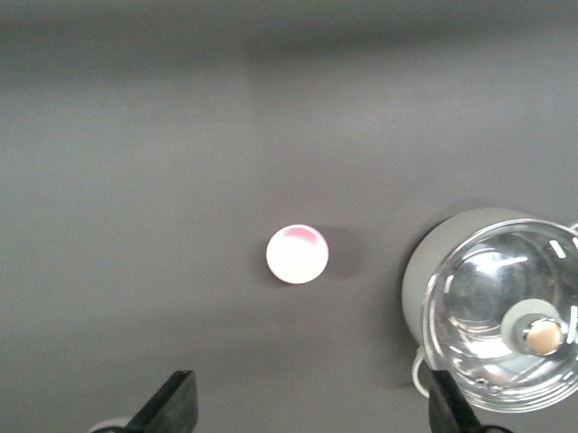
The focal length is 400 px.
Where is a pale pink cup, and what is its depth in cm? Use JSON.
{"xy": [298, 254], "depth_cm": 50.3}
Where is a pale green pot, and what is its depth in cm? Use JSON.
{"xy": [429, 258], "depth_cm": 51.2}
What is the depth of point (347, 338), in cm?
62.1
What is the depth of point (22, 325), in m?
0.604
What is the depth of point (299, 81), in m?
0.556
